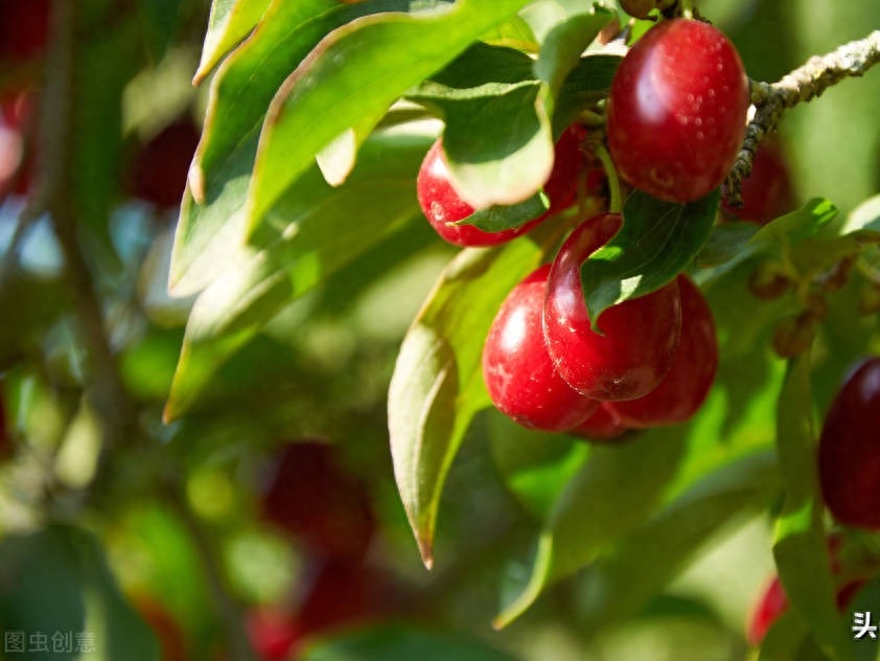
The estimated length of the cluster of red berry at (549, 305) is four centimetres.
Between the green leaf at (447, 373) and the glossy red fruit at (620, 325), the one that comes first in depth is the glossy red fruit.
